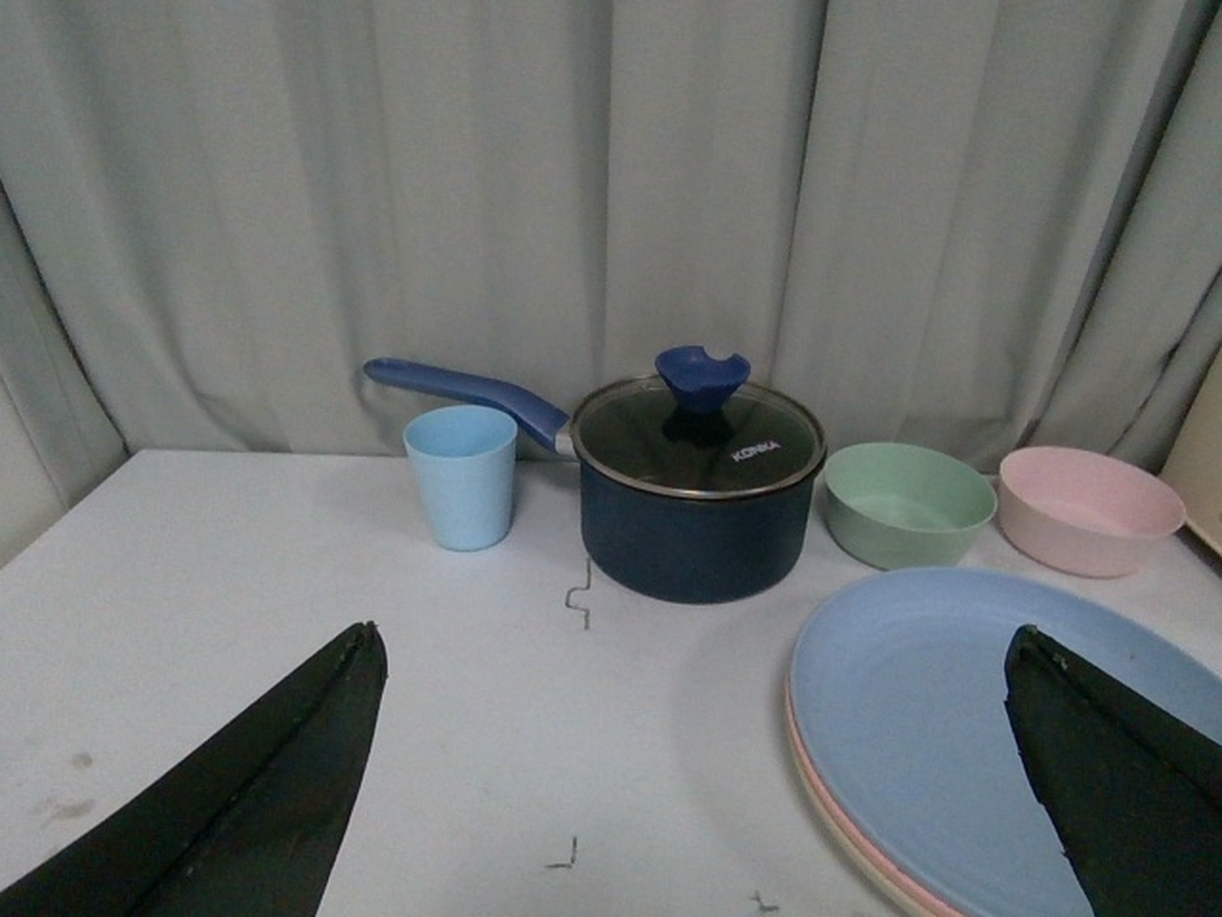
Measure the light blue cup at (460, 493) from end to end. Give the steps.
True size ≈ 10.3 cm
Edge pixels: (460, 405), (460, 549)
Size in the image = 549 − 405 = 144 px
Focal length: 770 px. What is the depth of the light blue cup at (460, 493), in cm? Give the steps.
Depth = focal length × true size ÷ size in the image = 770 × 10.3 ÷ 144 = 55.1 cm
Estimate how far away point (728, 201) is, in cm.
51.1
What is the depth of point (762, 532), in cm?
47.5
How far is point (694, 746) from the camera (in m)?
0.401
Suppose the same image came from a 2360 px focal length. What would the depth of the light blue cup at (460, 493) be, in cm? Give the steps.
Depth = focal length × true size ÷ size in the image = 2360 × 10.3 ÷ 144 = 168.8 cm
